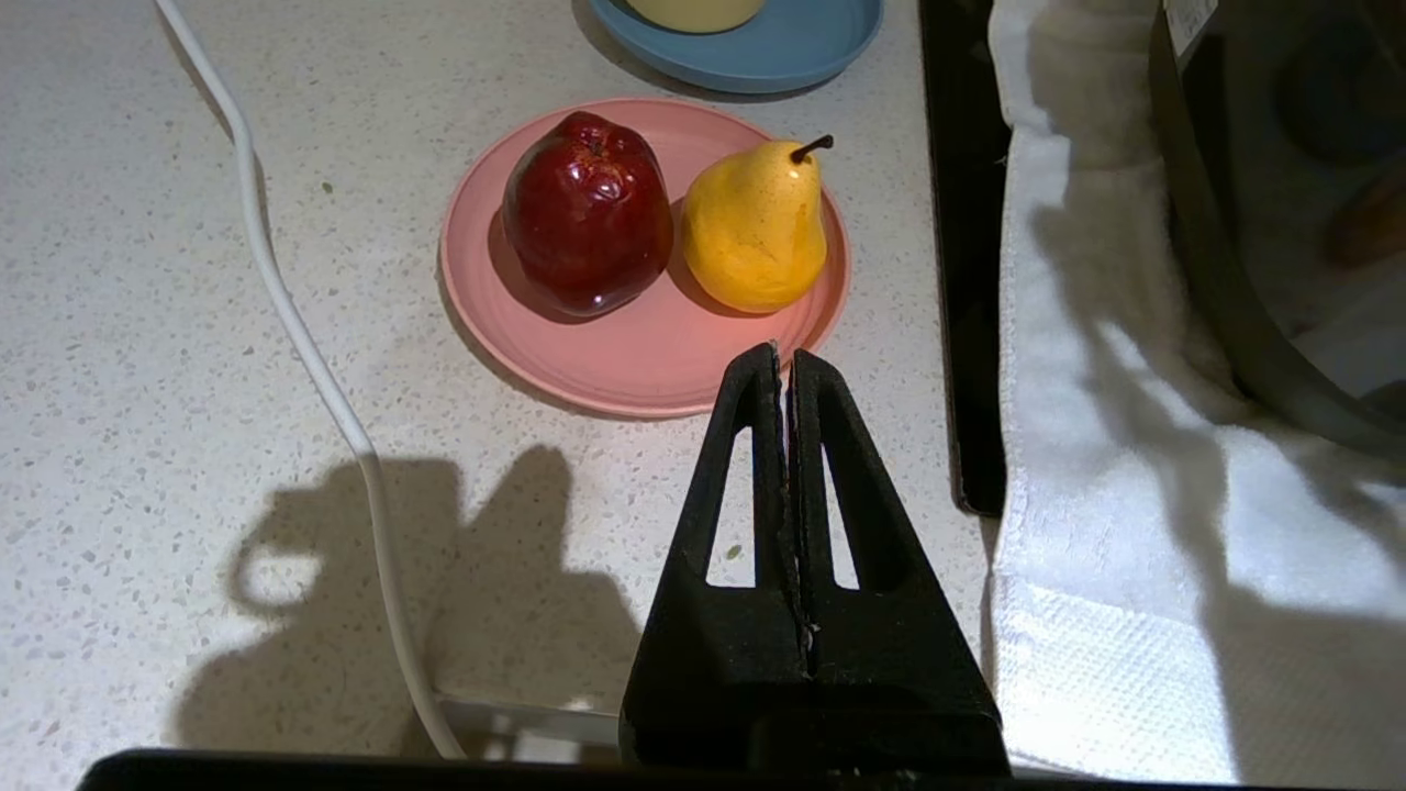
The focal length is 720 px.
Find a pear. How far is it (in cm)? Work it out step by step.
Pixel: (754, 232)
Endpoints: (751, 312), (759, 145)
Apparent size = sqrt((759 - 751)^2 + (312 - 145)^2) = 167 px
True size: about 7.9 cm
Distance = focal length * true size / apparent size = 720 * 7.9 / 167 = 34.1 cm
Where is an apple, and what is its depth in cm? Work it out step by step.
Pixel: (588, 221)
Endpoints: (532, 147), (649, 284)
Apparent size = sqrt((649 - 532)^2 + (284 - 147)^2) = 180 px
True size: about 7.6 cm
Distance = focal length * true size / apparent size = 720 * 7.6 / 180 = 30.4 cm
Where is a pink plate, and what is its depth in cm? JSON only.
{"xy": [632, 364], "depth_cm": 35.0}
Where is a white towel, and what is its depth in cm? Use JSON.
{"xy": [1198, 569], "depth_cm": 33.3}
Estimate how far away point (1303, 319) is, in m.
0.325
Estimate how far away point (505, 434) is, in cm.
32.9
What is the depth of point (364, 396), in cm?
32.8
